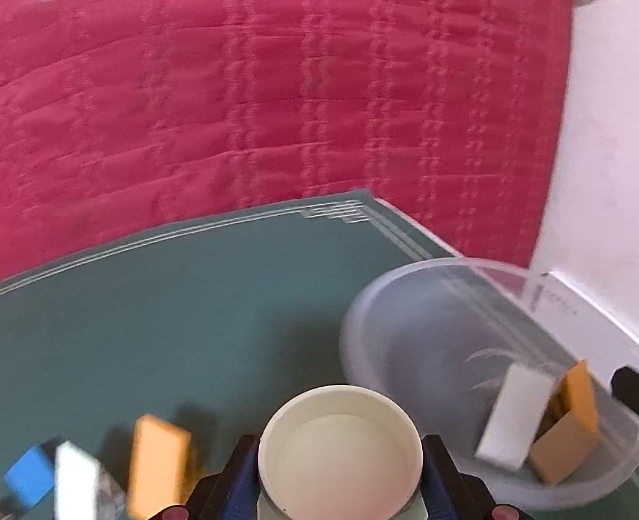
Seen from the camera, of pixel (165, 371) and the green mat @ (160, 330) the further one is the green mat @ (160, 330).
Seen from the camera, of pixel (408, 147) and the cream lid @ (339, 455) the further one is pixel (408, 147).
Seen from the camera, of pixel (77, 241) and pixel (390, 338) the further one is pixel (77, 241).
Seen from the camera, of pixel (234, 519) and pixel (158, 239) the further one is pixel (158, 239).
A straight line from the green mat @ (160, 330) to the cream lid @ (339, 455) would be 0.230 metres long.
